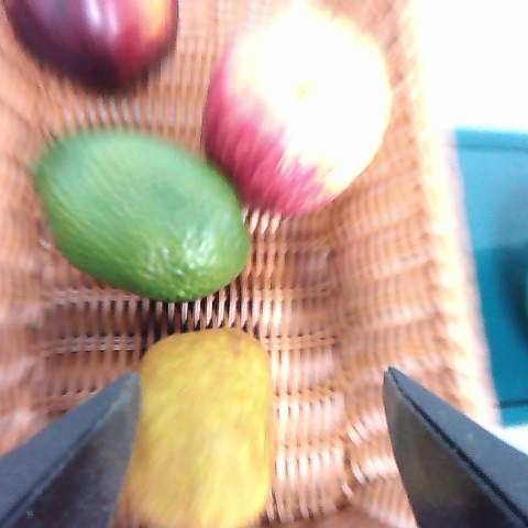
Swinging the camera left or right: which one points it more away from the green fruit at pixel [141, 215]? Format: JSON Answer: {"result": "right"}
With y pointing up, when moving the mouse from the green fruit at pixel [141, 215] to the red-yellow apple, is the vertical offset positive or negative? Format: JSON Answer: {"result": "positive"}
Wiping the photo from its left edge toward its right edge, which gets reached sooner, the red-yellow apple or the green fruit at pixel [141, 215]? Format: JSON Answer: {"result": "the green fruit"}
